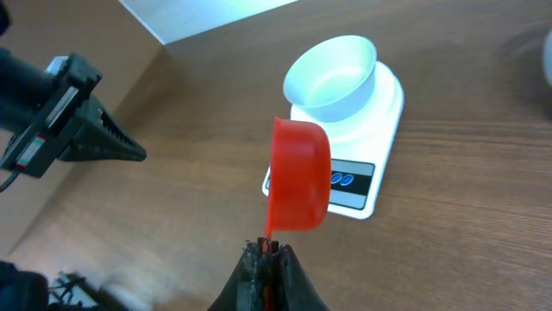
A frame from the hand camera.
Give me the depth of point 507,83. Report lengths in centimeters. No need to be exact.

~31 centimeters

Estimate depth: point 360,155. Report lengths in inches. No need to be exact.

~13 inches

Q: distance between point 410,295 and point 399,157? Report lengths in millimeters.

~148 millimeters

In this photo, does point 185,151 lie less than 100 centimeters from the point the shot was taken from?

yes

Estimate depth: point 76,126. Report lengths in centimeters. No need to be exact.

~23 centimeters

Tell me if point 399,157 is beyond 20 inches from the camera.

no

